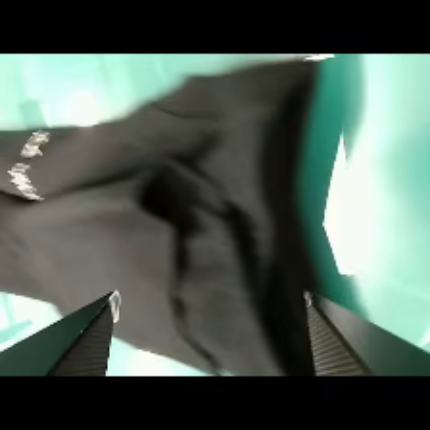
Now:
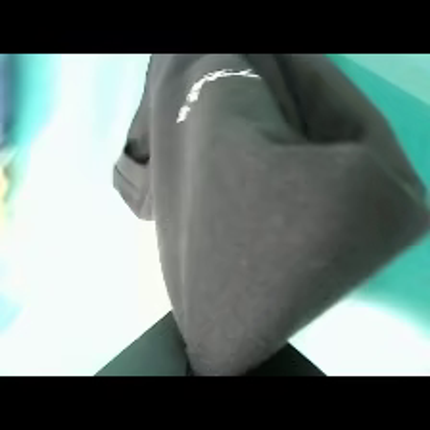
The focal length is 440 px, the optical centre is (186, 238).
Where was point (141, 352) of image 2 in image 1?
on the gripper
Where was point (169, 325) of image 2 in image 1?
on the gripper
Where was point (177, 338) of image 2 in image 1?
on the gripper
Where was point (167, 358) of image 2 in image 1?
on the gripper
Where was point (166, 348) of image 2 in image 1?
on the gripper
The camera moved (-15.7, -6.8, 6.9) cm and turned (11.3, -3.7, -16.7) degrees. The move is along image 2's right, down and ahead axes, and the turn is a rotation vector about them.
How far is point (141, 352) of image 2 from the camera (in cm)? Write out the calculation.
In image 1: it moves with the camera, so can't triangulate
Depth ≈ 11.7 cm
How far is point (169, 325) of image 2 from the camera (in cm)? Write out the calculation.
In image 1: it moves with the camera, so can't triangulate
Depth ≈ 13.4 cm
